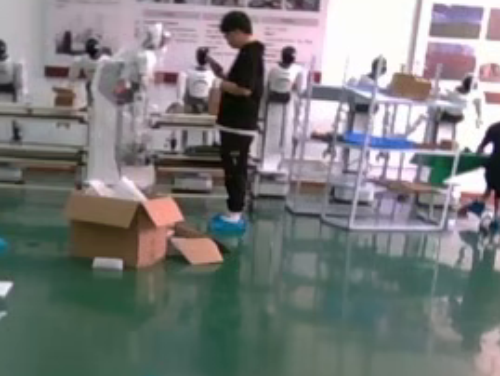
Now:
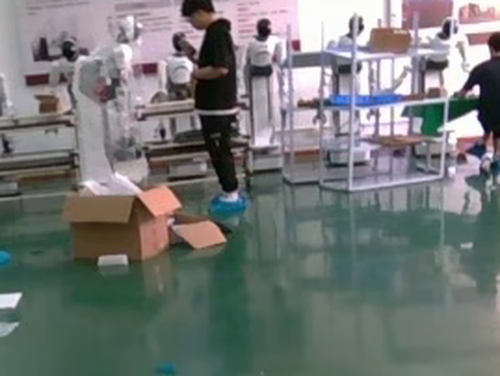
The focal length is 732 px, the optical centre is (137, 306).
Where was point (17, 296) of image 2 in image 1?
[8, 286]
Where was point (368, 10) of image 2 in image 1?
[393, 53]
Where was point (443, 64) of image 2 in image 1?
[457, 117]
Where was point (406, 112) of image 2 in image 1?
[415, 159]
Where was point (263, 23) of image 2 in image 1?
[288, 50]
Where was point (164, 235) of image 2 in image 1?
[162, 246]
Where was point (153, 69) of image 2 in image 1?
[173, 79]
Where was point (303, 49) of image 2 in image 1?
[324, 82]
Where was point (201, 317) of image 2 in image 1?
[188, 333]
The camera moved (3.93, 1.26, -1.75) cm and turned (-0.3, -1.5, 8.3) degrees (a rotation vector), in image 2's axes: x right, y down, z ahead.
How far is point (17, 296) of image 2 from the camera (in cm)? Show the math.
Match in image 1: (8, 286)
Lens distortion: small
Corrected for the turn = (8, 286) rotated by (0.3, 1.5, -8.3) degrees = (26, 300)
Disparity in x = 26 - 17 = 9 px, too small to triangulate
Depth by eye ≈ 386.3 cm
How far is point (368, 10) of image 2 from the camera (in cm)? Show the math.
Match in image 1: (393, 53)
Lens distortion: small
Corrected for the turn = (393, 53) rotated by (0.3, 1.5, -8.3) degrees = (375, 10)
Disparity in x = 375 - 368 = 7 px, too small to triangulate
Depth by eye ≈ 565.2 cm
